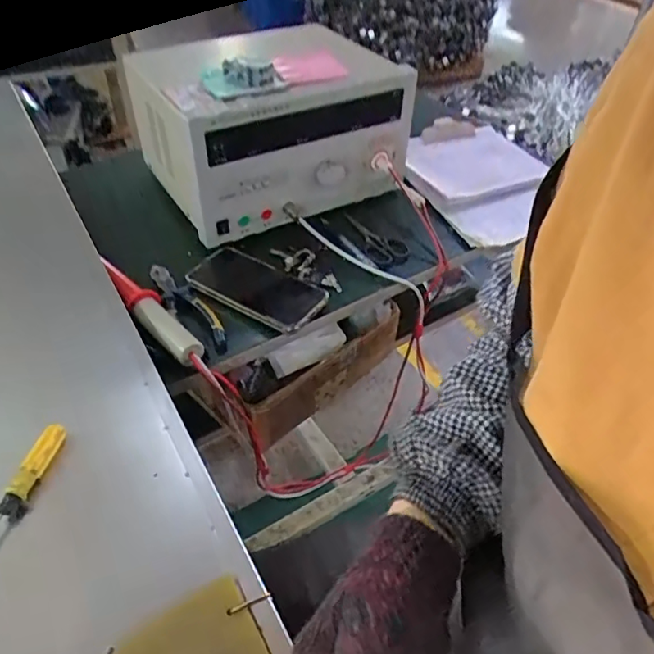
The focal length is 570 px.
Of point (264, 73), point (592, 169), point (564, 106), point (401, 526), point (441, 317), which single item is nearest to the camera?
point (592, 169)

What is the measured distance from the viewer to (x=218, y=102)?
26.03 inches

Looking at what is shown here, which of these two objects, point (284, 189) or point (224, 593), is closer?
point (224, 593)

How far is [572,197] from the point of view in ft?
0.871

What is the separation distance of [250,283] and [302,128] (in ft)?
0.673

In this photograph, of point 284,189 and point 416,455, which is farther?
point 284,189

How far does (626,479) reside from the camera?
0.721ft

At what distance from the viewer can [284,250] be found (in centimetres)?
74.9

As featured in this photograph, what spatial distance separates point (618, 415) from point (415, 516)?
15.1cm

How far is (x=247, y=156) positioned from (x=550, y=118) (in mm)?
2002

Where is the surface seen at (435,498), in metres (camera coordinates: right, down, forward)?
(0.066, 0.105, 0.345)

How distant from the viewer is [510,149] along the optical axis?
0.932 m

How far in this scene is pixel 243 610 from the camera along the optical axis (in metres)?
0.387

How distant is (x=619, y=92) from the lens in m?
0.249

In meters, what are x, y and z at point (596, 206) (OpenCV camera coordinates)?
(0.119, -0.053, 0.250)

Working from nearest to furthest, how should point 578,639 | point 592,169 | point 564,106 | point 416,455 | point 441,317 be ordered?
point 578,639 → point 592,169 → point 416,455 → point 441,317 → point 564,106

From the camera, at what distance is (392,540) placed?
0.319 m

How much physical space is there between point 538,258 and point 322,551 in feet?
3.245

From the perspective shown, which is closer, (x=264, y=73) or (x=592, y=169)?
(x=592, y=169)

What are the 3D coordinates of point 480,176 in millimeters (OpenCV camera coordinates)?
(239, -234, 880)

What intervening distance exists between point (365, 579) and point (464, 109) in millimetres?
2319

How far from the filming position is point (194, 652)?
0.364 m

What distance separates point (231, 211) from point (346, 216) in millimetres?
170
